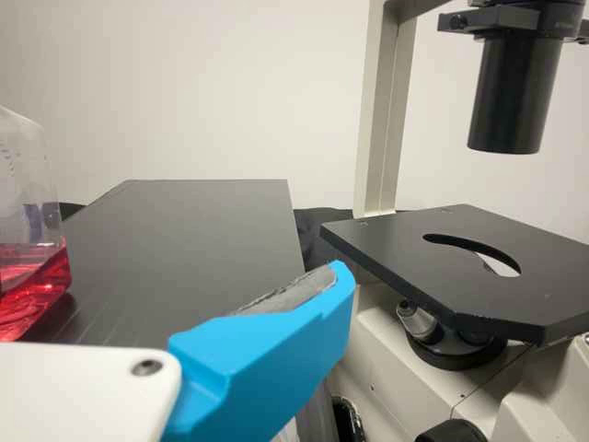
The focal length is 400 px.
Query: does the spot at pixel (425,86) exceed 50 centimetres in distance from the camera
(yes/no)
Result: yes
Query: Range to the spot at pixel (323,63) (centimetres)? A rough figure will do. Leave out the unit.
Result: 95
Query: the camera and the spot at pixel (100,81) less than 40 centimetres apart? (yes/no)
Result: no
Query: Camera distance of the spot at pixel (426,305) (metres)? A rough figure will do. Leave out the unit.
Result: 0.24
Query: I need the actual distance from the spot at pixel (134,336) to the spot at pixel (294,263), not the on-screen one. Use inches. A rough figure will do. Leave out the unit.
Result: 6
